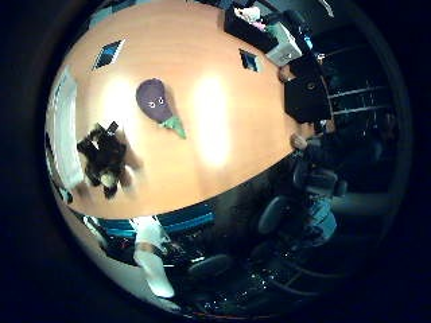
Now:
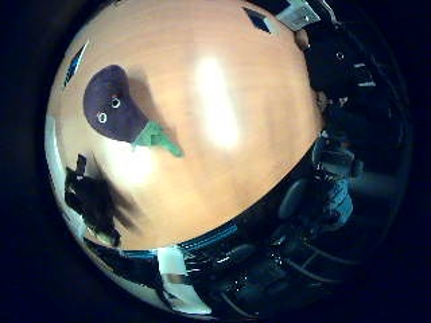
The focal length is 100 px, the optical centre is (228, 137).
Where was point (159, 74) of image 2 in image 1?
[182, 90]
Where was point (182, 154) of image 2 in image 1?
[186, 137]
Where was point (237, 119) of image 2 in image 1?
[222, 125]
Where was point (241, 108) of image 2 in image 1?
[225, 119]
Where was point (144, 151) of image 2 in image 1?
[164, 131]
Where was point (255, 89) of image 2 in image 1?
[236, 109]
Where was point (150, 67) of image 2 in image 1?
[177, 85]
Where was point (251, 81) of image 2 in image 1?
[234, 104]
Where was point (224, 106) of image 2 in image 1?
[215, 116]
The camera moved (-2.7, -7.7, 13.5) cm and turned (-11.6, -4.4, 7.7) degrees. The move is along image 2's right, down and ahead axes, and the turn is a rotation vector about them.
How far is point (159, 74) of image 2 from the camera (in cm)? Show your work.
Same point in image 1: (182, 90)
Lens distortion: too large to triangulate
Estimated depth ~ 14.9 cm
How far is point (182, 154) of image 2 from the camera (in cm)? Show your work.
Same point in image 1: (186, 137)
Lens distortion: small
With the camera's turn undone = (186, 137) rotated by (11.6, 4.4, -7.7) degrees = (193, 122)
Disparity in y = 122 - 154 = -32 px
Pixels from centre = 122 - 137 = -15 px
Depth = (focal length * move down - pixels from centre * move ahead) / disparity = (100 * (-7.7) - (-15) * 13.5) / (-32) = (-770 - (-202.5)) / (-32) = -567.5 / (-32) = 17.7 cm
